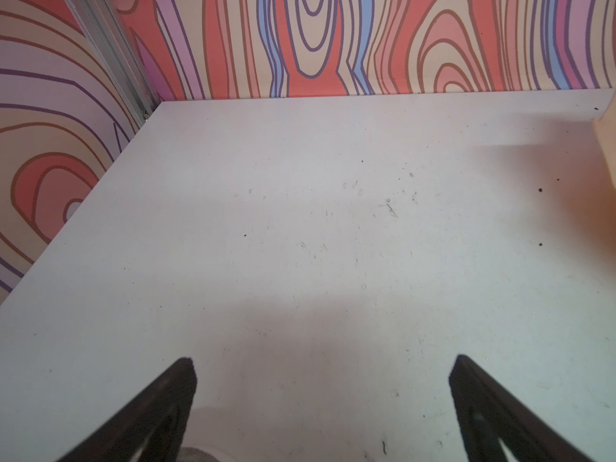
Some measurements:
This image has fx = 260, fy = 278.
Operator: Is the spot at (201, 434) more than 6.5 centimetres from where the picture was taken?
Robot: Yes
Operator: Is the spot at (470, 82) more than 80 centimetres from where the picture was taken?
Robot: No
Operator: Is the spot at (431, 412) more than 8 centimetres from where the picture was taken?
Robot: Yes
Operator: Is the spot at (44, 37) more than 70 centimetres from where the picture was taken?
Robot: No
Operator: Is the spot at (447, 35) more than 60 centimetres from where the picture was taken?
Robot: No
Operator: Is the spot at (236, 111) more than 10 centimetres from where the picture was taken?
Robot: Yes
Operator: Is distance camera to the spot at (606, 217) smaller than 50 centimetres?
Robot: Yes
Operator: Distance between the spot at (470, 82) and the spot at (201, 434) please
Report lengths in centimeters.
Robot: Roughly 49.7 centimetres in a straight line.
